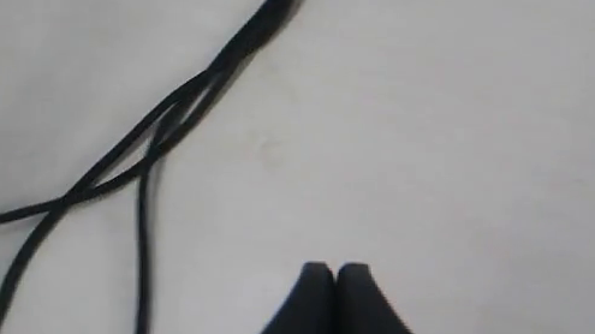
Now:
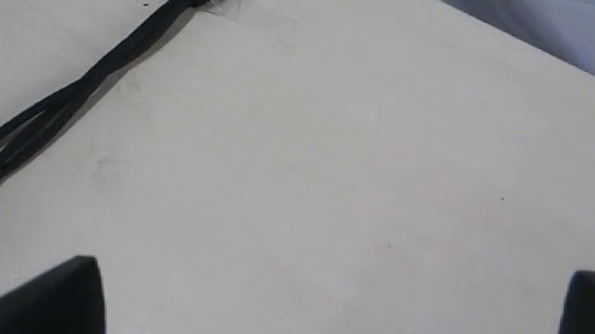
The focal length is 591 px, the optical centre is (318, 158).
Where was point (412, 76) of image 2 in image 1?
[547, 0]
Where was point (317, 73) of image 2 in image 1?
[444, 18]
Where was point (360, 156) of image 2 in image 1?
[508, 94]
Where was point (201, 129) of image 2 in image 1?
[340, 96]
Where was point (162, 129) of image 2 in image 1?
[303, 103]
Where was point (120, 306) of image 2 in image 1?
hidden
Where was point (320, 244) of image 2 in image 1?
[487, 190]
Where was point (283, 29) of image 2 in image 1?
out of view
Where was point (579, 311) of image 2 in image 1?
on the gripper
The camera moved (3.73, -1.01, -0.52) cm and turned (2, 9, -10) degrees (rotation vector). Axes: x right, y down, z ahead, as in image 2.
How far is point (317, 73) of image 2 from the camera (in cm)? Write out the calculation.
In image 1: (444, 18)
Lens distortion: small
With the camera's turn undone = (444, 18) rotated by (-2, -9, 10) degrees = (369, 58)
Shift in x = 369 - 317 = 52 px
Pixels from centre = 369 - 318 = 51 px
Depth = (focal length × move right - pixels from centre × move ahead) / shift = (591 × 3.73 - 51 × (-0.52)) / 52 = (2204.43 - (-26.52)) / 52 = 2230.95 / 52 = 42.9 cm
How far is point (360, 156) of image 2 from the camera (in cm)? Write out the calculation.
In image 1: (508, 94)
Lens distortion: small
With the camera's turn undone = (508, 94) rotated by (-2, -9, 10) degrees = (416, 141)
Shift in x = 416 - 360 = 56 px
Pixels from centre = 416 - 318 = 98 px
Depth = (focal length × move right - pixels from centre × move ahead) / shift = (591 × 3.73 - 98 × (-0.52)) / 56 = (2204.43 - (-50.96)) / 56 = 2255.39 / 56 = 40.3 cm
